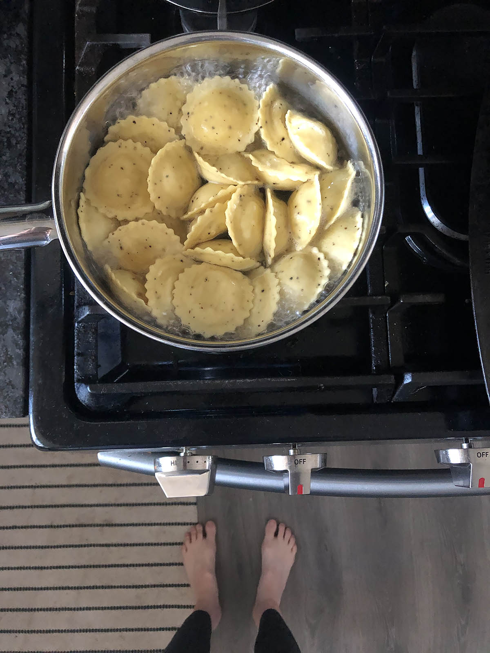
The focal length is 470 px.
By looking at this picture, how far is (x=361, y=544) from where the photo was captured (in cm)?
117

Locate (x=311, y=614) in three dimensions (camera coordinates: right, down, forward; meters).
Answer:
(0.16, 0.71, 1.17)

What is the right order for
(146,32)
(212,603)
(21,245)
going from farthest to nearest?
(212,603)
(146,32)
(21,245)

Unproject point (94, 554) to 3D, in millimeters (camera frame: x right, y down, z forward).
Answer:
(-369, 560, 1163)

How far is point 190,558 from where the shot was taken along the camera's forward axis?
1122 mm

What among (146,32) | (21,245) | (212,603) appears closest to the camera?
(21,245)

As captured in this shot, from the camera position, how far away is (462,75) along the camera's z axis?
553 millimetres

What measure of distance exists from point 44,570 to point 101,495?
231 mm

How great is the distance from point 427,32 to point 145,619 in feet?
4.27

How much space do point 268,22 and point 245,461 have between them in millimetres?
583

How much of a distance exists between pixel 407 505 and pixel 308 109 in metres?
0.98

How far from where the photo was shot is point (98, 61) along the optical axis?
0.54 m

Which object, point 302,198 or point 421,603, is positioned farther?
point 421,603

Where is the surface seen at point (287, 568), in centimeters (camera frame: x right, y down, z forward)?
(10, 58, 114)

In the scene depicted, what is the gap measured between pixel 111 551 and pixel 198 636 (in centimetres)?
28

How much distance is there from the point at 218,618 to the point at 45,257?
3.36 feet

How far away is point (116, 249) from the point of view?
21.0 inches

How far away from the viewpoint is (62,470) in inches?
45.8

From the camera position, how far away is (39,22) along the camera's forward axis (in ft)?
1.80

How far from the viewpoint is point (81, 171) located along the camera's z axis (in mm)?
525

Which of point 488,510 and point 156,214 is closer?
point 156,214

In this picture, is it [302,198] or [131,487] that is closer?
[302,198]

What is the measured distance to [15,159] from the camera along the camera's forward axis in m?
0.57
